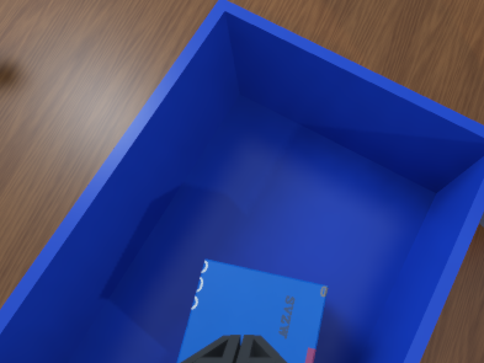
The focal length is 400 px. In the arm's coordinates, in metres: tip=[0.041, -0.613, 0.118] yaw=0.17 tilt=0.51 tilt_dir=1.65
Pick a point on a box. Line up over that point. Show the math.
Box: at (256, 313)
Spot straight below the gripper: (258, 333)
Gap right in the image ≈ 0.000 m
Gap up in the image ≈ 0.009 m
Image right, in the arm's axes = (cos(yaw), sin(yaw)) = (cos(0.17), sin(0.17)) = (0.986, 0.169)
Image up, in the arm's axes = (-sin(yaw), cos(yaw)) = (-0.169, 0.986)
Move = gap right × image right + gap up × image up = 0.000 × (0.986, 0.169) + 0.009 × (-0.169, 0.986) = (-0.002, 0.009) m
Goal = tip + move = (0.041, -0.613) + (-0.002, 0.009) = (0.039, -0.604) m
Distance to move = √((-0.002)² + 0.009²) = 0.009 m
Already lined up (within 0.02 m)? 0.009 < 0.02, so yes
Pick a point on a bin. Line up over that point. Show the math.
Bin: at (250, 193)
Spot straight below the gripper: (258, 333)
Gap right in the image ≈ -0.010 m
Gap up in the image ≈ 0.085 m
Image right, in the arm's axes = (cos(yaw), sin(yaw)) = (cos(0.17), sin(0.17)) = (0.986, 0.169)
Image up, in the arm's axes = (-sin(yaw), cos(yaw)) = (-0.169, 0.986)
Move = gap right × image right + gap up × image up = -0.010 × (0.986, 0.169) + 0.085 × (-0.169, 0.986) = (-0.024, 0.082) m
Goal = tip + move = (0.041, -0.613) + (-0.024, 0.082) = (0.017, -0.531) m
Distance to move = √((-0.024)² + 0.082²) = 0.085 m
Already lined up (within 0.02 m)? 0.085 ≥ 0.02, so no
